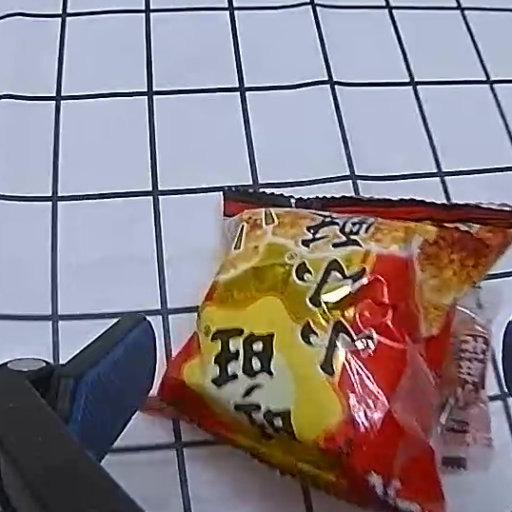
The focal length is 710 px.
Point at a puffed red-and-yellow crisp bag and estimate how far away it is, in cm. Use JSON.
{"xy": [314, 356], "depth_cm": 16.7}
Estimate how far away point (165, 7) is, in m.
0.302
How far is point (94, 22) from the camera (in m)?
0.290
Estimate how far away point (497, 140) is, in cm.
29.6
